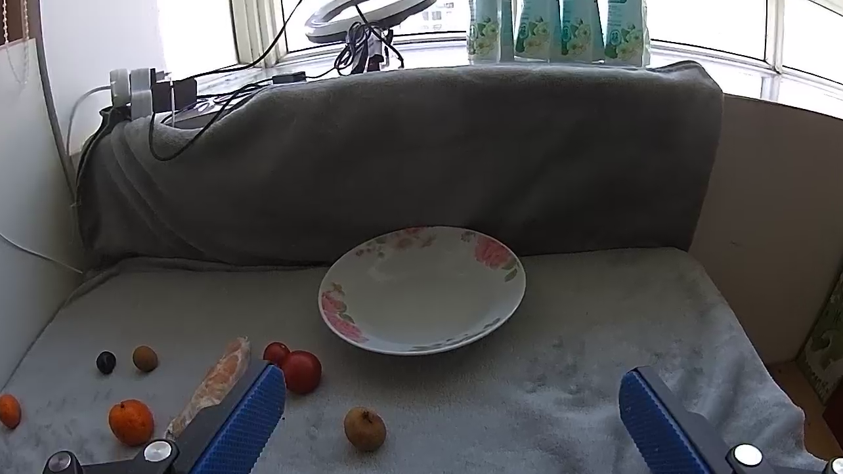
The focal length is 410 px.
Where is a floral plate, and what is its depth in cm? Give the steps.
Position in the image: (411, 291)
Endpoints: (319, 299), (525, 281)
Span in the image = √((525 − 319)² + (299 − 281)²) = 207 px
Physical span ≈ 17.8 cm
Distance = focal length × physical span / span in the image = 410 × 17.8 / 207 = 35.3 cm
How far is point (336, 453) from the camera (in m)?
0.239
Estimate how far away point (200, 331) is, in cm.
34.7
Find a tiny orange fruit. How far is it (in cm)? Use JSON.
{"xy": [130, 419], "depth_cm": 22.1}
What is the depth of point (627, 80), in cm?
32.4
